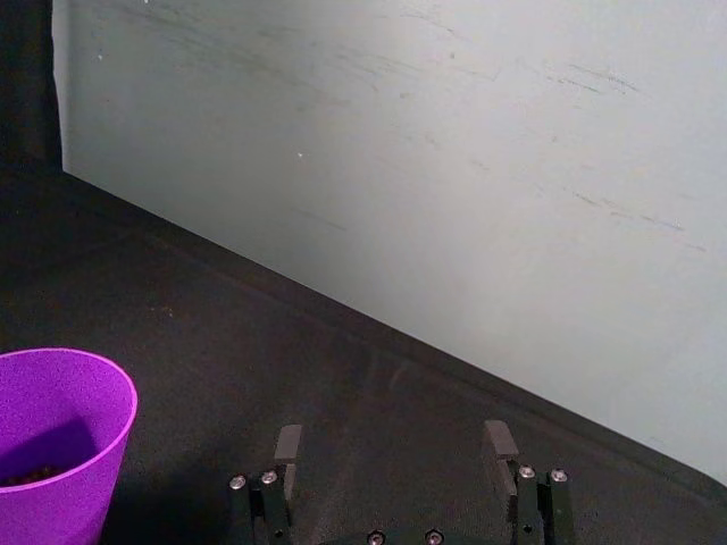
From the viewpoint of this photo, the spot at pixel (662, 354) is 26.1 in away.
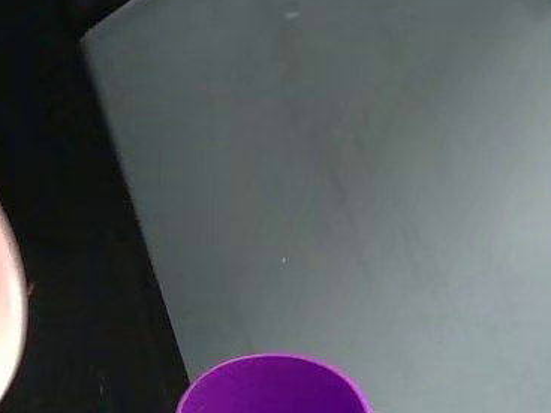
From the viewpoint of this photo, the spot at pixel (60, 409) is 13.4 in away.
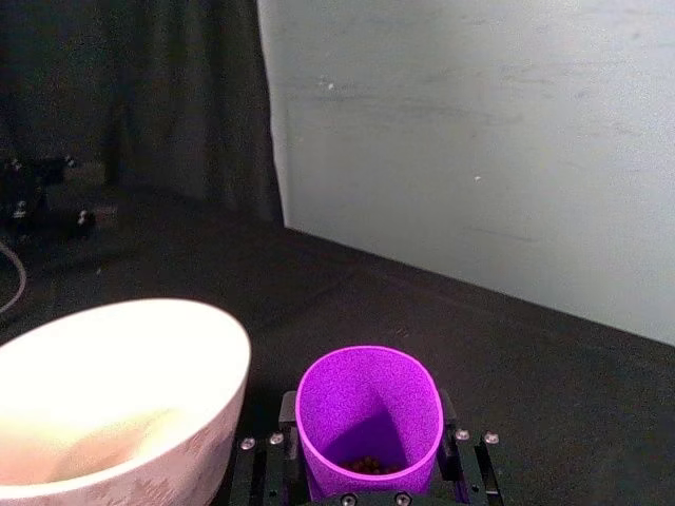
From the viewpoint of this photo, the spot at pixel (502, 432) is 10.2 in away.
